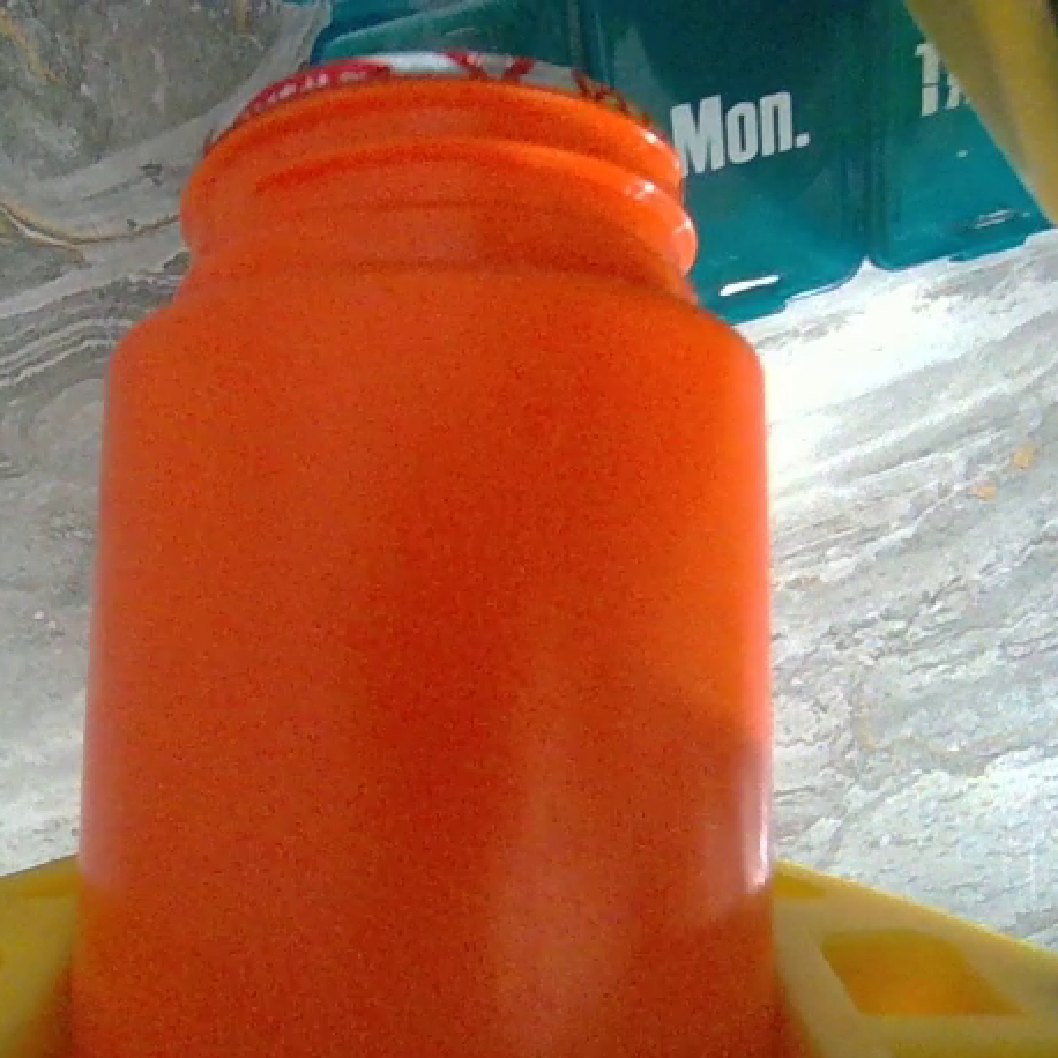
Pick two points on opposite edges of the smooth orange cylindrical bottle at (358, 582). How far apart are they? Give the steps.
Real size ≈ 4.9 cm
Endpoints: (98, 582), (765, 582)
Apparent size = 765 - 98 = 667 px
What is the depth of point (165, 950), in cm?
5.8
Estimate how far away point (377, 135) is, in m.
0.063
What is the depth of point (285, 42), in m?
0.106
